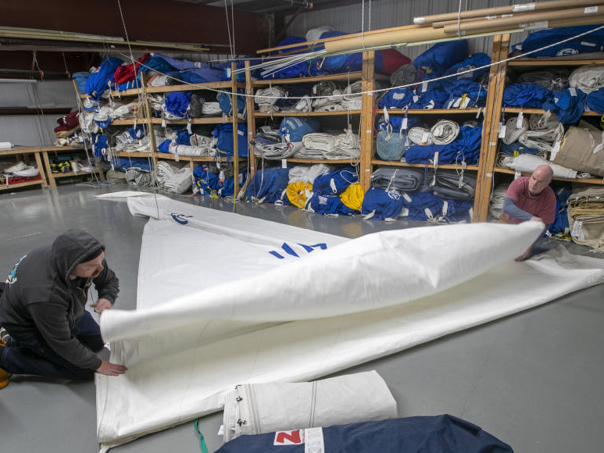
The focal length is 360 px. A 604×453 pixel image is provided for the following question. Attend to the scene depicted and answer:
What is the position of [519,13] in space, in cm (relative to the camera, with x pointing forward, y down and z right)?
(282, -168, 172)

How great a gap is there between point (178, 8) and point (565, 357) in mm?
4716

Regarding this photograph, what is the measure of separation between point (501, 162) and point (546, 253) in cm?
127

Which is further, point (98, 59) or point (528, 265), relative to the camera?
point (98, 59)

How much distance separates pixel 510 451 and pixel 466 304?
3.58ft

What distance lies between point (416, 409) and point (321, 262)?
31.6 inches

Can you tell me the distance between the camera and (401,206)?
4.30 metres

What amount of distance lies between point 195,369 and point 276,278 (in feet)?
1.84

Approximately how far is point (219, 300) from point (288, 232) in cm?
220

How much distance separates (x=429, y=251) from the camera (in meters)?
2.09

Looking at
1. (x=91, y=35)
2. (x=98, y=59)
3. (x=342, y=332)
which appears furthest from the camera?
(x=98, y=59)

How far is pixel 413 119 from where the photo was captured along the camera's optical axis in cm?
423

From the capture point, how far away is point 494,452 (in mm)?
1131

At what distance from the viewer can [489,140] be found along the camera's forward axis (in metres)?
3.69

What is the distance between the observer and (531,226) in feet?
7.57

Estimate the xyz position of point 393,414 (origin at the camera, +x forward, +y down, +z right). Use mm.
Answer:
(1415, 747, 365)

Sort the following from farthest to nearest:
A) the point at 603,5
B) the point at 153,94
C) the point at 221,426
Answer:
the point at 153,94 > the point at 603,5 > the point at 221,426

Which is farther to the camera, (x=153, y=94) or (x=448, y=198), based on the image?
(x=153, y=94)

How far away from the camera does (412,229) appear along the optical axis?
2.19 metres

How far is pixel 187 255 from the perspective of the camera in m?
3.25

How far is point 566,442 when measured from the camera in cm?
135

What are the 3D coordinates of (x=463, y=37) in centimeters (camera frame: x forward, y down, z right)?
(304, -159, 137)
